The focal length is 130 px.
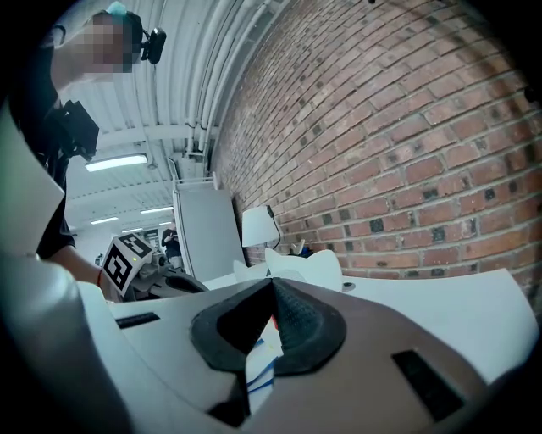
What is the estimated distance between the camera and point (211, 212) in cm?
116.9

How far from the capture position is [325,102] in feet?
1.25

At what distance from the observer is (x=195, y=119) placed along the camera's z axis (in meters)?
1.24

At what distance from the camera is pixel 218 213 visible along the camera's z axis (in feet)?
3.97

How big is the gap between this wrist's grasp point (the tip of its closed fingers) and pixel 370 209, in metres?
0.41

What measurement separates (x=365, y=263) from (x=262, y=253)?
0.79 m

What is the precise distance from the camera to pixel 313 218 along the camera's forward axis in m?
0.55

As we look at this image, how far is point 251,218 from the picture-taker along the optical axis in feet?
2.00

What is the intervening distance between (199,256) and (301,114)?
1256 millimetres

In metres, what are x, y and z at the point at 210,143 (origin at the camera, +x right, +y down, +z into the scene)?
(-1.131, -1.357, 2.026)

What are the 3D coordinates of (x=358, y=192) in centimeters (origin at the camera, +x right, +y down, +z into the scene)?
(28.6, -8.1, 37.1)

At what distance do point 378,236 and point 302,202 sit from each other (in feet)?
1.14

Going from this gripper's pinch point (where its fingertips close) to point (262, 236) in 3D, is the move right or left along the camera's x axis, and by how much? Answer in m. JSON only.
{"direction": "left", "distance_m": 0.034}

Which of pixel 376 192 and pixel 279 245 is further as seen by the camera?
pixel 279 245

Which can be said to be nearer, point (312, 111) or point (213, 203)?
point (312, 111)

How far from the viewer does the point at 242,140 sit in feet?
3.37

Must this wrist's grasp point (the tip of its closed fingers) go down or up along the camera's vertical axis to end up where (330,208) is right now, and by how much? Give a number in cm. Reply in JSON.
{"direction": "up", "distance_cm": 8.6}

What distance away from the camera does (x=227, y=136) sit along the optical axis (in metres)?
1.37

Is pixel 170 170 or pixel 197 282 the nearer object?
pixel 197 282

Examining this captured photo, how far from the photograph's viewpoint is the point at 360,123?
1.012ft

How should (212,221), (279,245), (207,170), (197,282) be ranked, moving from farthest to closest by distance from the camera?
(207,170) → (212,221) → (279,245) → (197,282)

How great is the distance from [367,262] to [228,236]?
3.740 feet

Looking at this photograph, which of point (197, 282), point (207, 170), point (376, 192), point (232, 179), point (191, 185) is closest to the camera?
point (197, 282)

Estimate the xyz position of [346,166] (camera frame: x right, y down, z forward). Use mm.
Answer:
(258, -176, 388)

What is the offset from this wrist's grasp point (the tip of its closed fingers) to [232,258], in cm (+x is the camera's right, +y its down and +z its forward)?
(-38.0, 34.6, 108.4)

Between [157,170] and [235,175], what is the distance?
2.72m

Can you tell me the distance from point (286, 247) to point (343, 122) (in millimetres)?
672
